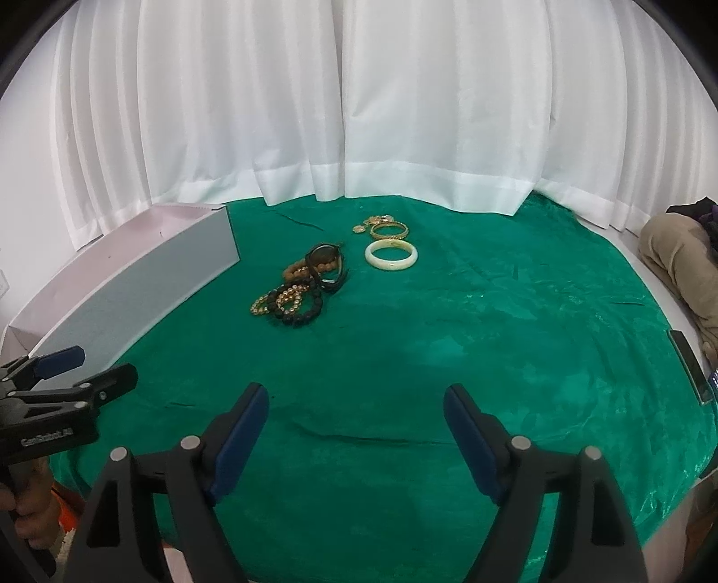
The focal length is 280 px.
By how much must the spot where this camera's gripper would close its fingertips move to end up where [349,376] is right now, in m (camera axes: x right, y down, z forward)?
(-0.006, 0.026, 0.117)

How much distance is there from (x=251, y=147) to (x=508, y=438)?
28.92 inches

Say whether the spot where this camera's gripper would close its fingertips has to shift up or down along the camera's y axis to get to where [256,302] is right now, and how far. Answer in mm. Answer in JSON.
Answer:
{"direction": "up", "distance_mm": 43}

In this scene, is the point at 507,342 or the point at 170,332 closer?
the point at 507,342

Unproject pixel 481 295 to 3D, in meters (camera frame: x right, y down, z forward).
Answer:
(0.158, -0.016, 0.322)

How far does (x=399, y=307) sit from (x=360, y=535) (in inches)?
9.41

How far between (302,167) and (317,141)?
0.089 m

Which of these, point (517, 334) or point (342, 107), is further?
point (342, 107)

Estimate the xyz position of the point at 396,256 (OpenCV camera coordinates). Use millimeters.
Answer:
(60, -77, 403)

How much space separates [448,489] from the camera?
0.160 meters

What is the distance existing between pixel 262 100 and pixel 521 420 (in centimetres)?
74.2

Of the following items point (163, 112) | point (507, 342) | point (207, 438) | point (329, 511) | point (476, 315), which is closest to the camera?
point (207, 438)

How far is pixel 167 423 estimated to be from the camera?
20.1cm

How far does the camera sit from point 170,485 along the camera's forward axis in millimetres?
48

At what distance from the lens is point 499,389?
8.70 inches

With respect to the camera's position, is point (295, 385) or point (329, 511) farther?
point (295, 385)

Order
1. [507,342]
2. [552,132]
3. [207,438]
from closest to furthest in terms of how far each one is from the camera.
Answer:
[207,438] → [507,342] → [552,132]

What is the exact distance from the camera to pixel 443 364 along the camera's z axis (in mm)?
250

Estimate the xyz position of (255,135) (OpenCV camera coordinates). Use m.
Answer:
(-0.243, -0.419, 0.540)

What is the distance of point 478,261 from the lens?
380mm

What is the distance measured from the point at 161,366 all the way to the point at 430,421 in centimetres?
29.3

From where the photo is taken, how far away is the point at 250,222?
556 millimetres

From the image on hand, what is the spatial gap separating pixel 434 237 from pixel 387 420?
323 millimetres

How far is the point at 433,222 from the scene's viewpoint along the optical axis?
0.486 metres

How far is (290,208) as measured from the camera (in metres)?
0.590

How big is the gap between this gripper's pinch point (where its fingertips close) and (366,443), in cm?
9.5

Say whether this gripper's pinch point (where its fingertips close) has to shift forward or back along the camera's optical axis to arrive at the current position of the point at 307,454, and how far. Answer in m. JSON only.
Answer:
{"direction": "forward", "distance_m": 0.060}
